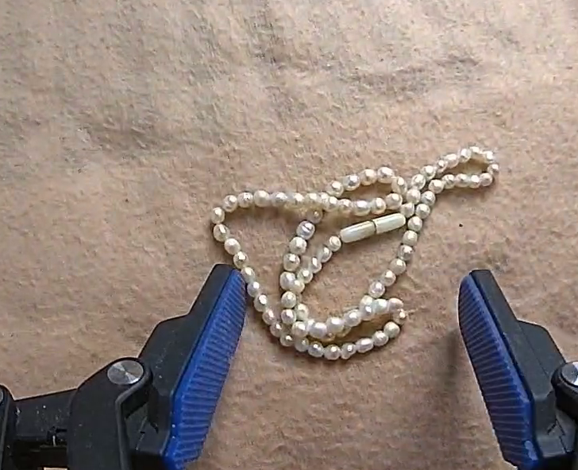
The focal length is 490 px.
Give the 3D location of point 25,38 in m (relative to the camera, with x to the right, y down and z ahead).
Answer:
(-0.091, -0.061, 0.138)

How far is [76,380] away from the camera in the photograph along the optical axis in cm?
12.0

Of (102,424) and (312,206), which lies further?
(312,206)

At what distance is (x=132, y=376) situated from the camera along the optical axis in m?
0.083

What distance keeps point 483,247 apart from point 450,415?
50mm

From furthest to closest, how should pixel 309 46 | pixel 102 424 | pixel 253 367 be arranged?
1. pixel 309 46
2. pixel 253 367
3. pixel 102 424

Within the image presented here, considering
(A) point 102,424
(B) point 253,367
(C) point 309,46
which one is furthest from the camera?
(C) point 309,46

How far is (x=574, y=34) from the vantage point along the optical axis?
0.509 ft

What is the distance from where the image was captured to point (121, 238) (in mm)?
129

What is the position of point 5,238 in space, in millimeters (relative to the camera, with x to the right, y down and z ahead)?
(-82, 4, 126)

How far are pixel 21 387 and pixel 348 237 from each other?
10.2 centimetres

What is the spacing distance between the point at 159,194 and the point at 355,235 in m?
0.055

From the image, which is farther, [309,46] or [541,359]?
[309,46]

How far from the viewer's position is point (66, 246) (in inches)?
4.99

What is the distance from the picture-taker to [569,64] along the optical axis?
0.152 m

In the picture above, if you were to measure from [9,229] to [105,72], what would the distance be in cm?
5.6

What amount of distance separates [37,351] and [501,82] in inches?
6.55

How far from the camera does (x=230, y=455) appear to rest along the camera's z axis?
11.9 cm

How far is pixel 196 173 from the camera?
0.134 m

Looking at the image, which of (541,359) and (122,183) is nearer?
(541,359)

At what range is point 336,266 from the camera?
131mm

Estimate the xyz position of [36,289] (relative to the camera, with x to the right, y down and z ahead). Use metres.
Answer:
(-0.071, 0.018, 0.124)

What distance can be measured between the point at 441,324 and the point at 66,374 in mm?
103
